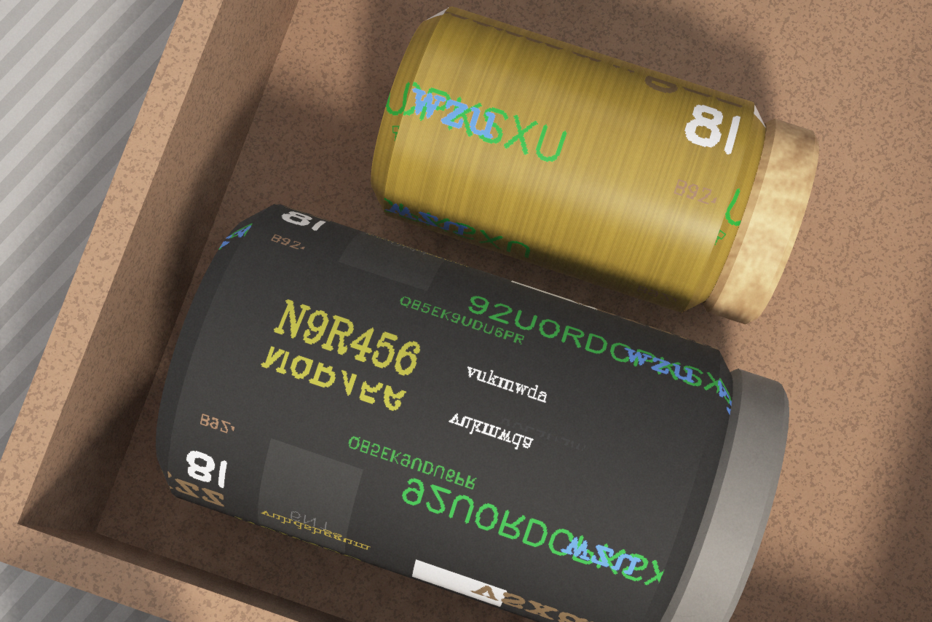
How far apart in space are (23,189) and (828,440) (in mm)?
256

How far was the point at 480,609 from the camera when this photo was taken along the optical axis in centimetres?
40.3

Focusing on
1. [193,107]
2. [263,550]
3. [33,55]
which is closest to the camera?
[193,107]

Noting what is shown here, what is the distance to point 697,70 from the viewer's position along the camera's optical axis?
0.434 m

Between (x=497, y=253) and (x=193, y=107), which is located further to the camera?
(x=497, y=253)

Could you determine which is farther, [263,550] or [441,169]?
[263,550]

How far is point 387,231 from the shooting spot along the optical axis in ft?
1.391

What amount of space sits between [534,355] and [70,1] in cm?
20.7

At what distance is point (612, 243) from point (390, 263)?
62mm

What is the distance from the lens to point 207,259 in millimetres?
422

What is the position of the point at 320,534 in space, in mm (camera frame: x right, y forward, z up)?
(-37, 351, -56)

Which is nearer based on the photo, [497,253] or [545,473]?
[545,473]

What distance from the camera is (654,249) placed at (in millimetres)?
369

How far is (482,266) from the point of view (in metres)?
0.422

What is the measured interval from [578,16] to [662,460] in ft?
0.551

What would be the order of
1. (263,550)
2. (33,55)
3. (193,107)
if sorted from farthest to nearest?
(33,55), (263,550), (193,107)

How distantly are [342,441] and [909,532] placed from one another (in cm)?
17.9

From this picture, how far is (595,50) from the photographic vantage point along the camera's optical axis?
435mm

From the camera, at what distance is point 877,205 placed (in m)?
0.425

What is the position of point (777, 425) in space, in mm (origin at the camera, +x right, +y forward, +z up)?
(76, 340, -28)

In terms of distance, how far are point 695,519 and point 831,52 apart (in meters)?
0.177

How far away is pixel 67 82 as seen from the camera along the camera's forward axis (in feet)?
1.430

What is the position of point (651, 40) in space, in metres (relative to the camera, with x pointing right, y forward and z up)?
(0.058, 0.435, 0.085)
